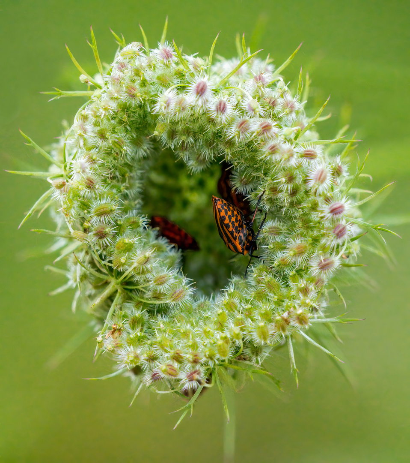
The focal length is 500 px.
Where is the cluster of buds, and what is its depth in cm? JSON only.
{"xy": [150, 263], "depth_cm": 6.7}
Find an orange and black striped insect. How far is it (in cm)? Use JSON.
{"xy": [236, 226], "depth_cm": 7.3}
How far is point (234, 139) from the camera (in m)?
0.065
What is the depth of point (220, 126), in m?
0.065
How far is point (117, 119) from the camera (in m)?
0.067
